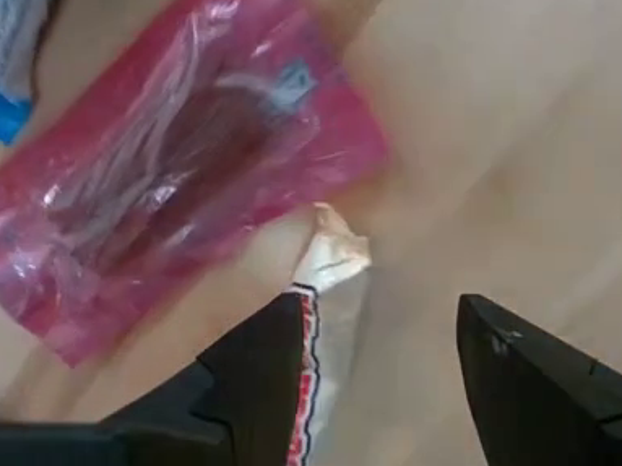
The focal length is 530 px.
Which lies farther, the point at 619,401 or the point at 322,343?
the point at 322,343

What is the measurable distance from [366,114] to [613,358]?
9.1 centimetres

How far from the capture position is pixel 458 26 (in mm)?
112

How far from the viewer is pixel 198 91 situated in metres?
0.12

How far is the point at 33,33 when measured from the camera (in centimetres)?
11.9

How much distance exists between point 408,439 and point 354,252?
2.54 inches

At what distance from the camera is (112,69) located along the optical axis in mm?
121

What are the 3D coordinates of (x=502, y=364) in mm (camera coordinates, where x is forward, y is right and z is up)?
(82, 30, -21)

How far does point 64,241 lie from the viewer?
136mm

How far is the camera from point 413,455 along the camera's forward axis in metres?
0.15

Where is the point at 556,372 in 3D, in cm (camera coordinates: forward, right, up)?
(7.0, 3.4, -1.9)

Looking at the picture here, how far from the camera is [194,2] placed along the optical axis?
11.5 centimetres

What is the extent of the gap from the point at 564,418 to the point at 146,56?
0.11 m

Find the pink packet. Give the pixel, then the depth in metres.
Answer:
(166,177), 0.127 metres

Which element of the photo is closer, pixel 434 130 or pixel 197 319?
pixel 434 130

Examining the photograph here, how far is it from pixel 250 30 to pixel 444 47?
0.04 m

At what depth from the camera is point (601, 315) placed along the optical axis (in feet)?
0.43

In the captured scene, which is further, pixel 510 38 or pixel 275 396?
pixel 510 38
